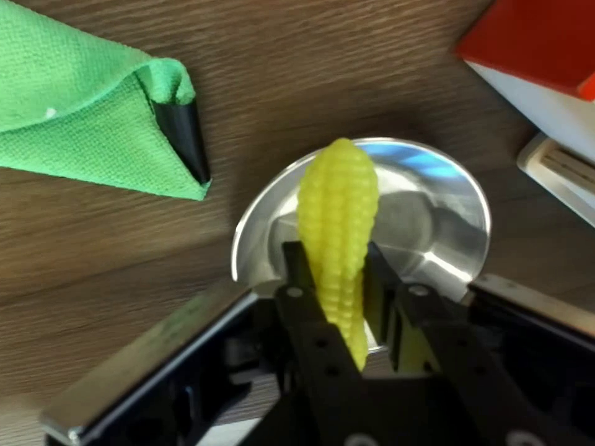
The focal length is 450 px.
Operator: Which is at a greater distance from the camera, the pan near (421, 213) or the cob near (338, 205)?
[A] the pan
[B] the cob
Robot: [A] the pan
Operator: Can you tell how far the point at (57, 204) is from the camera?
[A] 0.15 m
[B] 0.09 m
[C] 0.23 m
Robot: [C] 0.23 m
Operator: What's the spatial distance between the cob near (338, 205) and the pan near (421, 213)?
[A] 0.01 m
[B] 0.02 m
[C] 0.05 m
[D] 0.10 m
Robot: [D] 0.10 m
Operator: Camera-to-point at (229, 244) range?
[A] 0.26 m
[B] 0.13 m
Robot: [A] 0.26 m
